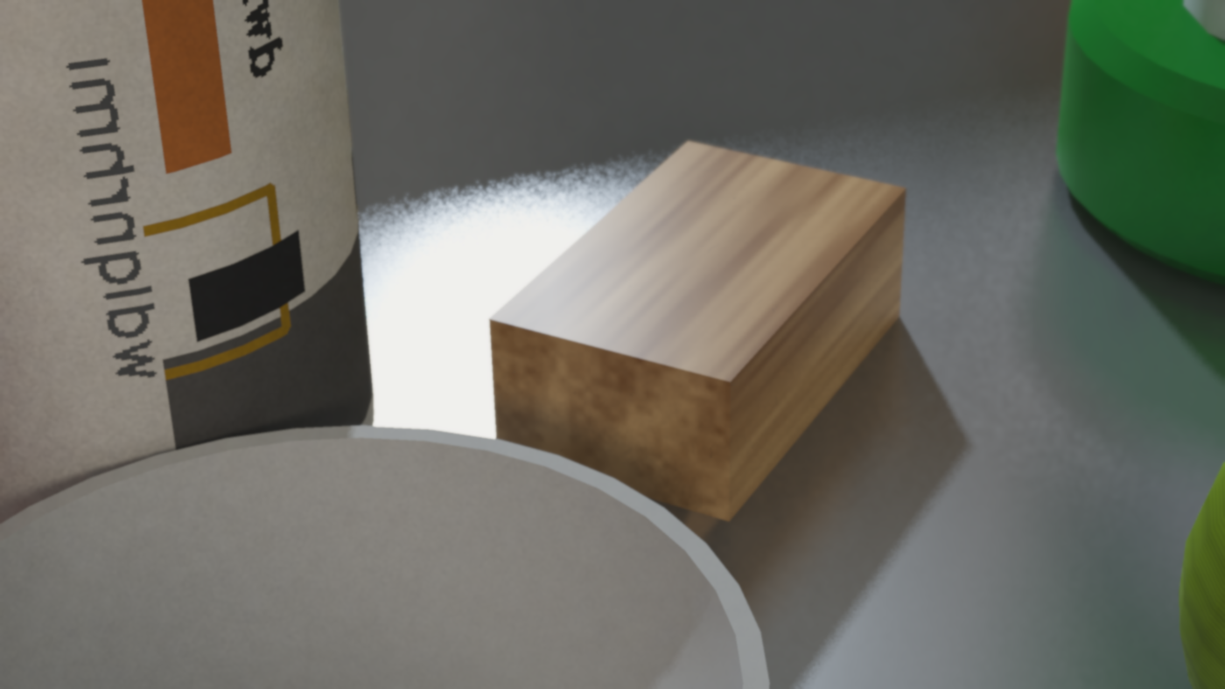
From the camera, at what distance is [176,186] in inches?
11.22

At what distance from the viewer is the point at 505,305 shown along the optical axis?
331mm

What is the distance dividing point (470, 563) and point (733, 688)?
52 mm

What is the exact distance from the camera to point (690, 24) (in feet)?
1.571

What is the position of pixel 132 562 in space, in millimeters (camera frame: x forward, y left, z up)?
(294, 63, -29)

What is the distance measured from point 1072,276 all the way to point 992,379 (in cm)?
3.7

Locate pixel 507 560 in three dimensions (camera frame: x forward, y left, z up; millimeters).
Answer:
(296, 14, -28)

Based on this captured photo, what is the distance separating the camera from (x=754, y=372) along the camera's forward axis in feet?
1.049

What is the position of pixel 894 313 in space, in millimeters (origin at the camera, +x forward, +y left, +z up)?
(370, -47, 5)

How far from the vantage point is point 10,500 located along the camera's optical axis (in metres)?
0.305

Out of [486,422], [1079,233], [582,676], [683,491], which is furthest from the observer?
[1079,233]

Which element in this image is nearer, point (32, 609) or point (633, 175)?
point (32, 609)

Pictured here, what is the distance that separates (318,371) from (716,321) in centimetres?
5.8

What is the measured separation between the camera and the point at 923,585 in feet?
1.019

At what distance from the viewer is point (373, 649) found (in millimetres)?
294

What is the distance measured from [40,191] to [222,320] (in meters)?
0.031

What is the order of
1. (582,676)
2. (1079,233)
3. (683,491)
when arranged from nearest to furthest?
(582,676), (683,491), (1079,233)

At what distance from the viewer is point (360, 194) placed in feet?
1.361

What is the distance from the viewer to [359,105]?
448mm

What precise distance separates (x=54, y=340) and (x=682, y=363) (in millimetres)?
86

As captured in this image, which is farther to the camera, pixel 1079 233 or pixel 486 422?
pixel 1079 233

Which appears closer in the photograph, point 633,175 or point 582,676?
point 582,676

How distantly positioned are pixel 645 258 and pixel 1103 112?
0.092 m
